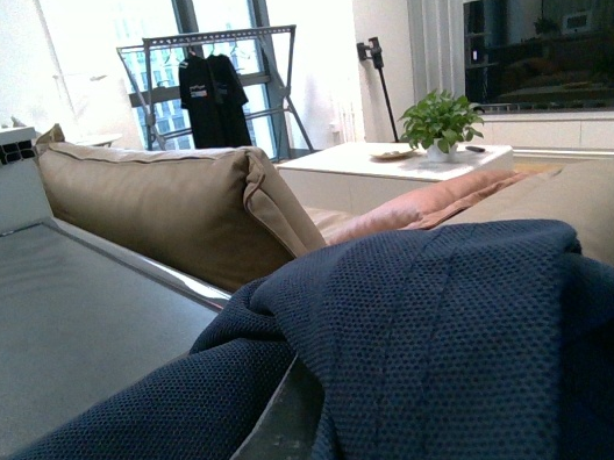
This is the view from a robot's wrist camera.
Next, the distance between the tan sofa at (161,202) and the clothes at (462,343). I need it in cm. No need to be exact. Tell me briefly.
Somewhere around 67 cm.
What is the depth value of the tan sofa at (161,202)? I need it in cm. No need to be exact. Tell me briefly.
68 cm or so.
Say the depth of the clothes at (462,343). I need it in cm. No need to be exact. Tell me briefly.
Estimated at 6 cm.
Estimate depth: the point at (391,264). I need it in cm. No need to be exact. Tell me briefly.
Its depth is about 7 cm.
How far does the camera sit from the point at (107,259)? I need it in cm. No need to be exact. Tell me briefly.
I'd say 42 cm.
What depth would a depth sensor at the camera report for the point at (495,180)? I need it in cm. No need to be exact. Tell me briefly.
About 111 cm from the camera.
